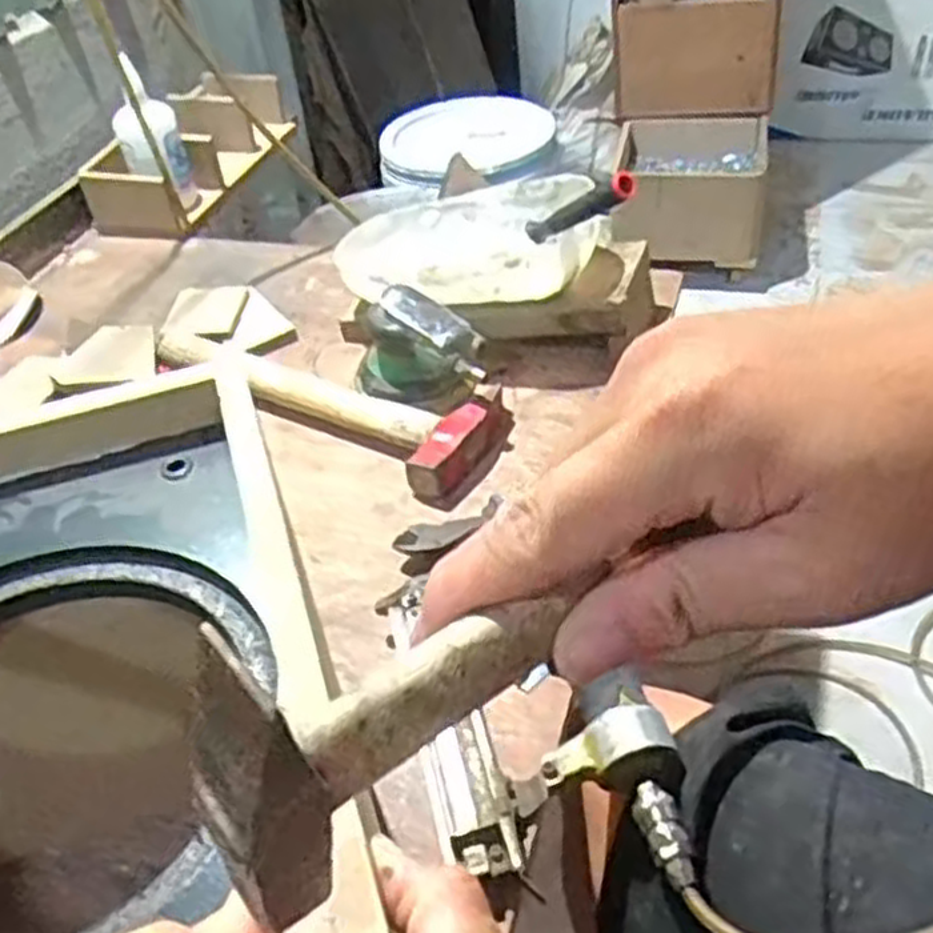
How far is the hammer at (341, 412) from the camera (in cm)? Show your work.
Opposite edges: (160, 360), (513, 421)
True span across the line of sight ~ 32.7 cm
Apparent span = sqrt((513 - 160)**2 + (421 - 360)**2) = 358 px
Focal length ~ 960 px
Distance from the camera = focal length * true span / apparent span = 960 * 32.7 / 358 = 87.7 cm
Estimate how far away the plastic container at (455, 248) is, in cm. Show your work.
Opposite edges: (343, 284), (610, 220)
True span across the line of sight ~ 26.0 cm
Apparent span = sqrt((610 - 343)**2 + (284 - 220)**2) = 275 px
Distance from the camera = focal length * true span / apparent span = 960 * 26.0 / 275 = 90.8 cm
